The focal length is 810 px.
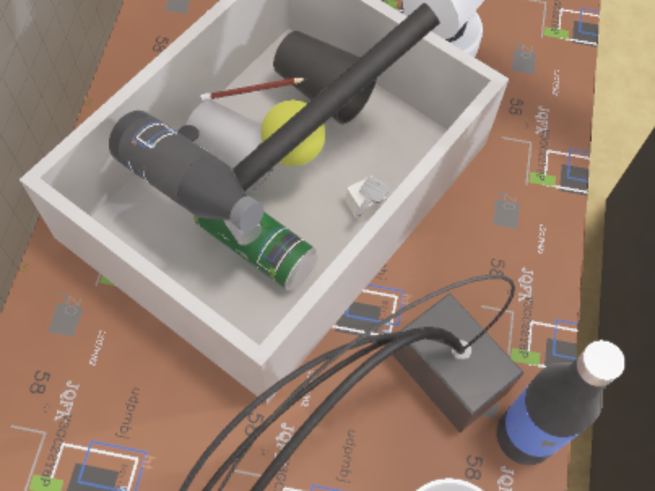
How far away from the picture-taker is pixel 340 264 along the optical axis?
0.746 metres

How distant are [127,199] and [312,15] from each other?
30.8 cm

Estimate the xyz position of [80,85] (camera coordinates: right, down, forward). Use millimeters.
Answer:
(-376, -243, 1246)

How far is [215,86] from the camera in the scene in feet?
3.138

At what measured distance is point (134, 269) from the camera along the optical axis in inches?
29.23

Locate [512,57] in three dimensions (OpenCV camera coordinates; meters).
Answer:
(0.230, -0.233, 1.015)

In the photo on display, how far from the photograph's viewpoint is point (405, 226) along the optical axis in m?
0.855

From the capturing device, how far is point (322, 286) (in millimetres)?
735

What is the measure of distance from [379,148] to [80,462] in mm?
471

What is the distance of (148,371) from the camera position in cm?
81.9

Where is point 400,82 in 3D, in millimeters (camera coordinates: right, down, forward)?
(85, -190, 952)

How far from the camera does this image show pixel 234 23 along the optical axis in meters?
0.911

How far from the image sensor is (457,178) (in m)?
0.933

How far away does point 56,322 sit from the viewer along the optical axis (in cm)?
84.0
